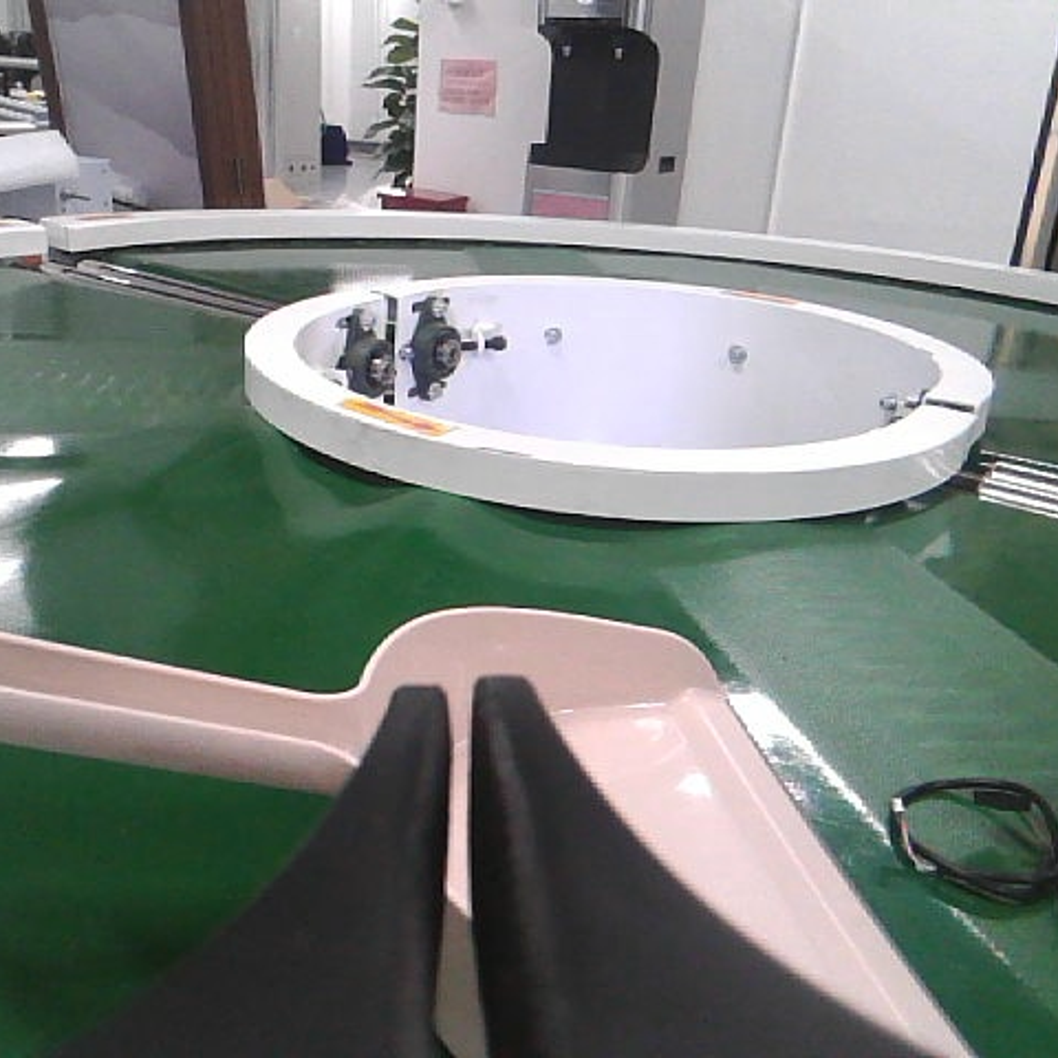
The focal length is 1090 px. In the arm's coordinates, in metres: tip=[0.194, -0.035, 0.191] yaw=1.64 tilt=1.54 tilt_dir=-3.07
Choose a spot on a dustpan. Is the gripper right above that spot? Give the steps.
Dustpan: at (629, 702)
Where the gripper would land: (454, 918)
Gap right in the picture ≈ 0.077 m
Gap up in the picture ≈ 0.270 m
Picture right, in the arm's axes = (cos(yaw), sin(yaw)) = (cos(1.64), sin(1.64)) = (-0.069, 0.998)
Picture up, in the arm's axes = (-sin(yaw), cos(yaw)) = (-0.998, -0.069)
Move = gap right × picture right + gap up × picture up = 0.077 × (-0.069, 0.998) + 0.270 × (-0.998, -0.069) = (-0.275, 0.058) m
New position = tip + move = (0.194, -0.035) + (-0.275, 0.058) = (-0.081, 0.023) m
Length of the move = √((-0.275)² + 0.058²) = 0.281 m
Lined up (within 0.02 m)? 0.281 ≥ 0.02, so no
